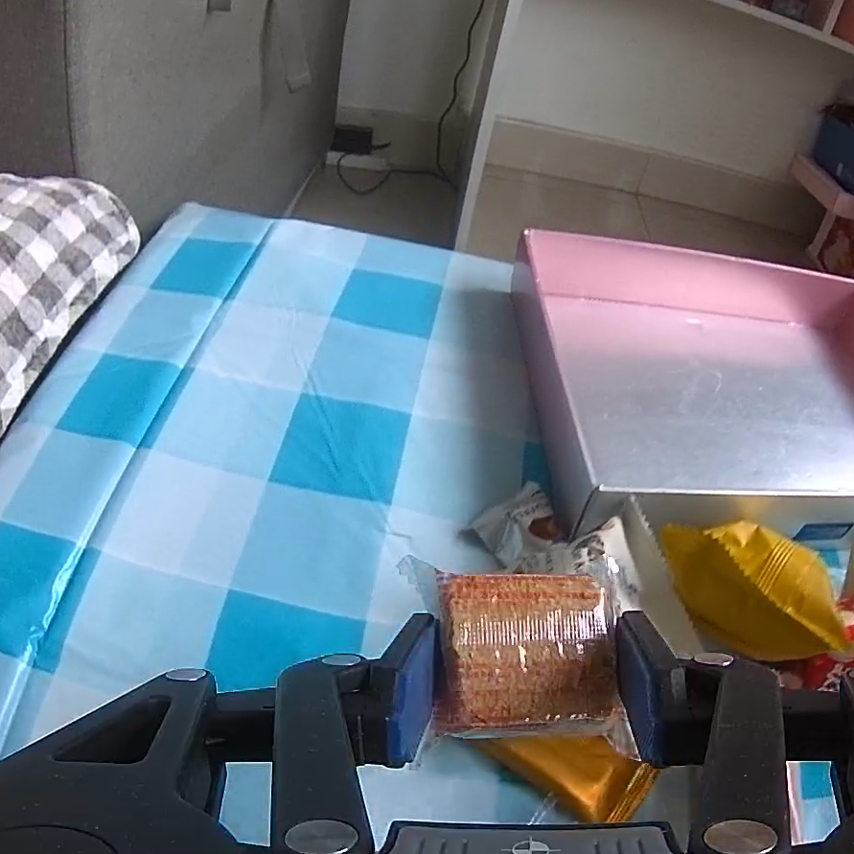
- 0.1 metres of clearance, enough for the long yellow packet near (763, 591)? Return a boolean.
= true
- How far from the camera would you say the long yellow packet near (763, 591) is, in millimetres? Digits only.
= 217
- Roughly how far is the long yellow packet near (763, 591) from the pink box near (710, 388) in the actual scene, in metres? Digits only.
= 0.21
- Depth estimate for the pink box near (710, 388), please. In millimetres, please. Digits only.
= 404
